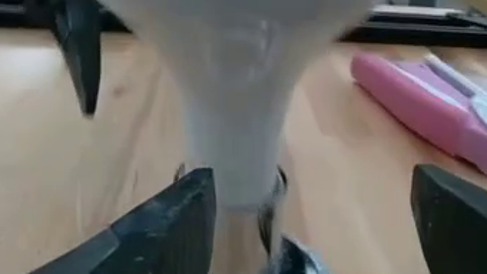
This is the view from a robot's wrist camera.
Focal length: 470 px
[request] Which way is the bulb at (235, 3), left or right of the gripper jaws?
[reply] Left, judging by the image.
